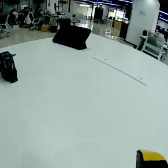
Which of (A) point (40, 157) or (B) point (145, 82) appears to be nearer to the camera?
(A) point (40, 157)

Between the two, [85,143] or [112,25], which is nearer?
[85,143]

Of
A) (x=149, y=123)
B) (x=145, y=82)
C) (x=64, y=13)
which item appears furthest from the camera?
(x=64, y=13)

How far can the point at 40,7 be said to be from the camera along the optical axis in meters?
5.033

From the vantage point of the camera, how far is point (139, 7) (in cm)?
409.3

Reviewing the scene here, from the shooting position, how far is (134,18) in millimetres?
4406

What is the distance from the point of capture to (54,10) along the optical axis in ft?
15.782

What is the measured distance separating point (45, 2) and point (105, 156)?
22.652ft

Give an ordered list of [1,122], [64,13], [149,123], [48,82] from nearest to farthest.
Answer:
[1,122], [149,123], [48,82], [64,13]

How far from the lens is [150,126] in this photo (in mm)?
292

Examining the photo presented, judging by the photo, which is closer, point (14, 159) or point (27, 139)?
point (14, 159)

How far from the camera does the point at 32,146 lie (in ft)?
0.636

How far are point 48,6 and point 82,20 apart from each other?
1786mm

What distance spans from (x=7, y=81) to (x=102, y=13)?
6.547 meters

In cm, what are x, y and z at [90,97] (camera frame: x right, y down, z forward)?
(2.0, 3.8, 35.0)

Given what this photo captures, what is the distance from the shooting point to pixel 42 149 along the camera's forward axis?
0.635 ft

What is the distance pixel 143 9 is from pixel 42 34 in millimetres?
4227

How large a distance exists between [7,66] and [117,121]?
35.3cm

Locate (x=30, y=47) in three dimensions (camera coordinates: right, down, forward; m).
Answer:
(-0.300, -0.217, 0.639)

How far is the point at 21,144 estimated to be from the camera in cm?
19.1

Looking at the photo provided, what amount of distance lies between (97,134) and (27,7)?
6.186 meters

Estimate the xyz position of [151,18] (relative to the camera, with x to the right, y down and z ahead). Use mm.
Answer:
(2925, -2708, 3977)

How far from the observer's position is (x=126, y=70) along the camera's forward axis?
0.565 metres
